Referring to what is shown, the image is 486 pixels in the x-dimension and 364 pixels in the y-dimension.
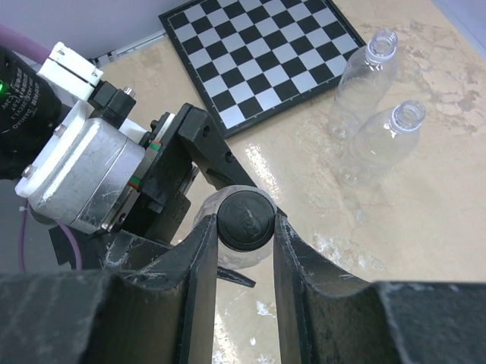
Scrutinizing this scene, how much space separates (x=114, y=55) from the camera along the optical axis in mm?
624

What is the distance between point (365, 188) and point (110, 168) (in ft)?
1.47

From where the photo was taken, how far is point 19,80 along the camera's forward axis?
0.15 m

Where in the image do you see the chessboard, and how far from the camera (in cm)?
(258, 53), 55.3 cm

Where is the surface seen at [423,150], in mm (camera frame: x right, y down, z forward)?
(296, -63, 503)

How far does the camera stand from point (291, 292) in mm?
75

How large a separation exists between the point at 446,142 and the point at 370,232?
0.21m

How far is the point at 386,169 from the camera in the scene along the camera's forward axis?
39.8cm

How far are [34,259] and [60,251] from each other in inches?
1.76

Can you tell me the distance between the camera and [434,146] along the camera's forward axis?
1.649 ft

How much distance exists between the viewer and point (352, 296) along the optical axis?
4.2 cm

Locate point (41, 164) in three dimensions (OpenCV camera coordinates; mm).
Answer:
(-79, -8, 113)

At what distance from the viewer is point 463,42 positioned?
1.824 feet

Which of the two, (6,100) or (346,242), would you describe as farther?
(346,242)

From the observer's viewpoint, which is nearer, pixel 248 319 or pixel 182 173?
pixel 182 173

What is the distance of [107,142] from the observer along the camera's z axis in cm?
11.4

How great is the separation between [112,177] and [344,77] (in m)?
0.36

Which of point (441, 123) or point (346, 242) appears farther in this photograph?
point (441, 123)
